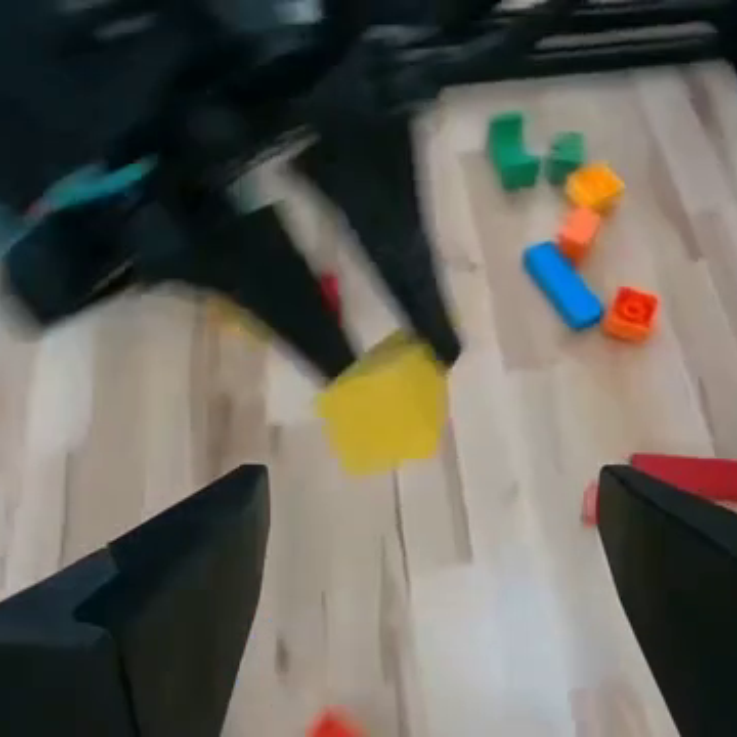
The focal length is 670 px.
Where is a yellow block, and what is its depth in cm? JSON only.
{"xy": [596, 187], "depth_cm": 53.8}
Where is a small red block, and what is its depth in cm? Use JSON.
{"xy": [709, 478], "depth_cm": 43.7}
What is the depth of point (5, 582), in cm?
43.6
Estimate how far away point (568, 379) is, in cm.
48.8
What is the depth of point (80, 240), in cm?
19.5
